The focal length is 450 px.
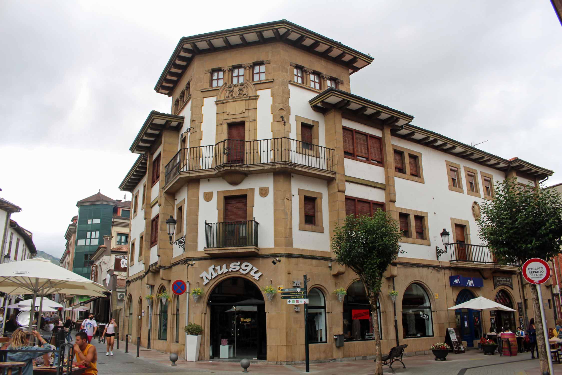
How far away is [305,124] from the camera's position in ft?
67.9

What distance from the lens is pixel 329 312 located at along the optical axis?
18.6 meters

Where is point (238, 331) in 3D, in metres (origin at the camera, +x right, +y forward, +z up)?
(-1.73, 18.31, -5.82)

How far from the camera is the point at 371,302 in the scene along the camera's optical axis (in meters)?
15.1

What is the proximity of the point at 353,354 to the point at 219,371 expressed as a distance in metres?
6.48

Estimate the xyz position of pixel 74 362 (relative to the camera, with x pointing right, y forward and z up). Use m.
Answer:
(-6.36, 13.91, -5.36)

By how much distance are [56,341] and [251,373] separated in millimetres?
6092

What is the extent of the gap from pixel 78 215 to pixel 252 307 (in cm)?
6244

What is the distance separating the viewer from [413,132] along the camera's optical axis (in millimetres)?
23875

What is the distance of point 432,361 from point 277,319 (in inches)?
272

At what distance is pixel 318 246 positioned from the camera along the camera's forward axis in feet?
63.2

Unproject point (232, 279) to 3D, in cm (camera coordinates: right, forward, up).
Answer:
(-198, 1847, -375)

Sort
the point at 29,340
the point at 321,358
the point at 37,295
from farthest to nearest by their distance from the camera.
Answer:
the point at 321,358 → the point at 37,295 → the point at 29,340

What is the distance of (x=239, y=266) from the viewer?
18.2 meters

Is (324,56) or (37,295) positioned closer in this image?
(37,295)

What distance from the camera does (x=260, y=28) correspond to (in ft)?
65.9

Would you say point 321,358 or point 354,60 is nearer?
point 321,358

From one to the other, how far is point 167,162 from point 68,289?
9580mm

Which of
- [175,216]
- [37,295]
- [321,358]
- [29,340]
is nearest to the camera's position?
[29,340]

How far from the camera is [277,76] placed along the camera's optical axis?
20.2 metres

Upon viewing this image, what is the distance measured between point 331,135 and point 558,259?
3101cm

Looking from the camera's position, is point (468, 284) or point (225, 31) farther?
point (468, 284)

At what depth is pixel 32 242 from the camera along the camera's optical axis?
52.6 metres
